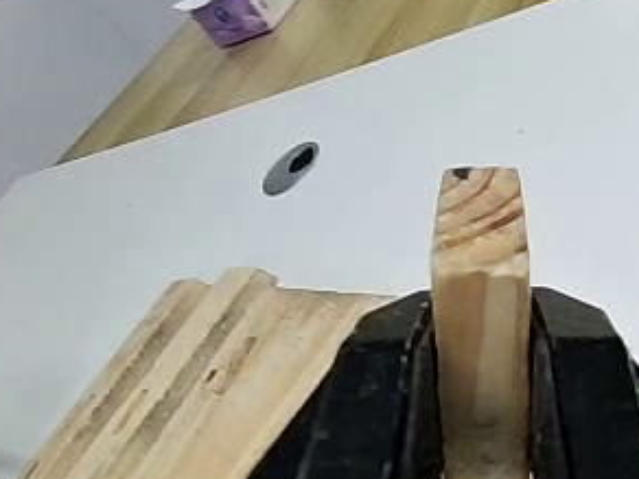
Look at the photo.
> which is nearer, the surface at (200, 108) or the wooden crossbar near (486, 401)
Answer in JSON.
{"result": "wooden crossbar near (486, 401)"}
> In terms of depth, which comes first from the camera: the surface at (495, 259) or the surface at (493, 14)? Answer in JSON.
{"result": "surface at (495, 259)"}
> what depth is the surface at (478, 193) at
(in centimetres) Answer in JSON.
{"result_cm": 9.2}
> So how far is the surface at (423, 368) from the wooden crossbar near (486, 401)? (in centimetres) Answer in JSON.
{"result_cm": 1.3}
> How far is the surface at (495, 259) located from the surface at (473, 311)? (in centimetres) Answer in JSON.
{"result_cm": 0.7}
> What distance is the surface at (423, 368) from the camera at? (in centimetres) Answer in JSON.
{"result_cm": 7.7}
> Camera distance of the surface at (629, 68)? (in centimetres) Answer in JSON.
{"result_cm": 36.8}
> I'd like the distance from the camera to the surface at (473, 311). (in centimetres) Answer in JSON.
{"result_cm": 8.1}
